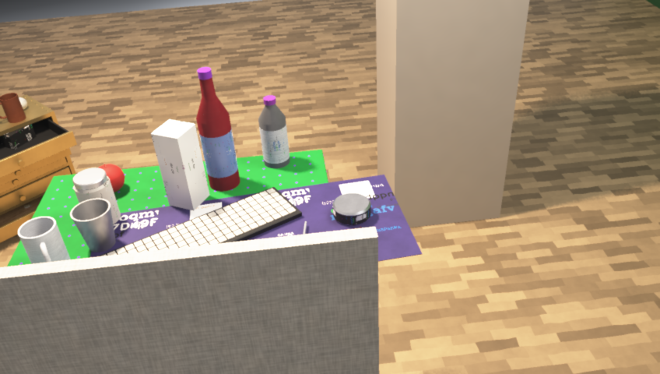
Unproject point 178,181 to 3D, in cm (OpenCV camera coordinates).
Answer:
(-34.5, -1.3, 133.6)

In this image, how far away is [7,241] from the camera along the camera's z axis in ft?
8.711

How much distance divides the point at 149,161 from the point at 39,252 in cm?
204.7

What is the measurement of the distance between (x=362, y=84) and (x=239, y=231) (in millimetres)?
2705

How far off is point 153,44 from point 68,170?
6.945 feet

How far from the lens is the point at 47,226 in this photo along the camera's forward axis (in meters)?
1.226

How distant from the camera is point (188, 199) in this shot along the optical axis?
4.455 ft

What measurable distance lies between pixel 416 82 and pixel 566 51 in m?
2.393

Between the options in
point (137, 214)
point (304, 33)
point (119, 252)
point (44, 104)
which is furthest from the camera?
point (304, 33)

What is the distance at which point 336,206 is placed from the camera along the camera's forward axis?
1.297m

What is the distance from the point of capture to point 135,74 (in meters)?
4.180

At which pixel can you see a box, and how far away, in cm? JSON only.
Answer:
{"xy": [180, 164], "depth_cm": 130.2}

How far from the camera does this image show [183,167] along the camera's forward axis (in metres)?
1.305

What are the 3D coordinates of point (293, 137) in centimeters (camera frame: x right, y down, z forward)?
(-20.8, -27.8, 330.3)

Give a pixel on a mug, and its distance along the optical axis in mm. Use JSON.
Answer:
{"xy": [44, 243], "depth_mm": 1166}

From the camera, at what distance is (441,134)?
232.8 cm

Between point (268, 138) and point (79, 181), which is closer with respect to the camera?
point (79, 181)

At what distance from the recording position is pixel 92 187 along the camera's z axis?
1268 millimetres
